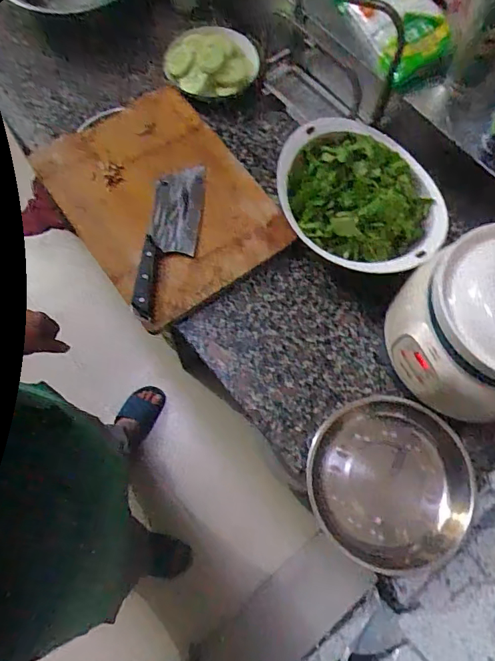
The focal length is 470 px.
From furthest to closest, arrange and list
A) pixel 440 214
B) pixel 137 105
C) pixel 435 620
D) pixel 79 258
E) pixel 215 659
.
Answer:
pixel 79 258
pixel 215 659
pixel 137 105
pixel 440 214
pixel 435 620

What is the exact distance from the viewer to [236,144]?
866 millimetres

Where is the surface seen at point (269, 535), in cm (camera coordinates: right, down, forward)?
(6.1, 57.2, 131.1)

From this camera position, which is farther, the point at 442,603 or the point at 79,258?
the point at 79,258

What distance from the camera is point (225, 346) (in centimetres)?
73.0

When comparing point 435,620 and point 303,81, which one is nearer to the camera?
point 435,620

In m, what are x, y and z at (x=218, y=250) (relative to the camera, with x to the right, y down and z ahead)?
(-0.047, -0.130, 0.760)

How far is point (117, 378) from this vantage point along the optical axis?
1405 millimetres

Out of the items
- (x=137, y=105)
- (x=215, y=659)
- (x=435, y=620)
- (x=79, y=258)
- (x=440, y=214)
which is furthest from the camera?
(x=79, y=258)

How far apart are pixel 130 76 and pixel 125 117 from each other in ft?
0.36

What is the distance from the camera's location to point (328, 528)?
644 mm

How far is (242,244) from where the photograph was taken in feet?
2.52

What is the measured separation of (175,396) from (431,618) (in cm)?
91.9

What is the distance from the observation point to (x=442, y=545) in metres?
0.59

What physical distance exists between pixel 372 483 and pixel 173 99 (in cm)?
72.8

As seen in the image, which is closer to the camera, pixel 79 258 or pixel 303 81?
pixel 303 81

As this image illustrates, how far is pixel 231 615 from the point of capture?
50.76 inches

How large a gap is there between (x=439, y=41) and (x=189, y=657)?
1494 millimetres

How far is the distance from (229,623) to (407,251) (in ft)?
3.71

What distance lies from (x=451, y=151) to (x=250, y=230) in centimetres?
34.9

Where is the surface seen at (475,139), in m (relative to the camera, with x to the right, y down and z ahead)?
(0.352, -0.294, 0.722)

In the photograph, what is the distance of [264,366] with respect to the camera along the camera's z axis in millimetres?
724

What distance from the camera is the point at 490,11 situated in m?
0.63
